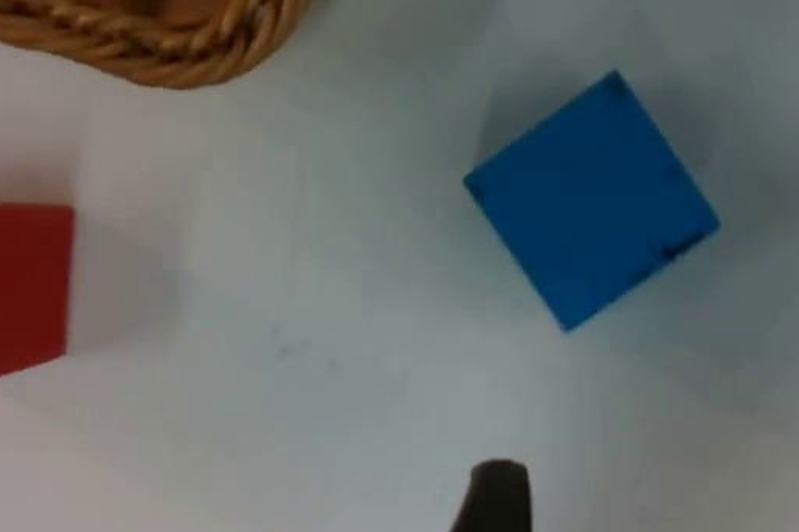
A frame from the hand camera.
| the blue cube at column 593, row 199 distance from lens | 10in. |
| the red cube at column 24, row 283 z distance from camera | 11in. |
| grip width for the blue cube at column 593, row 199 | 2in. |
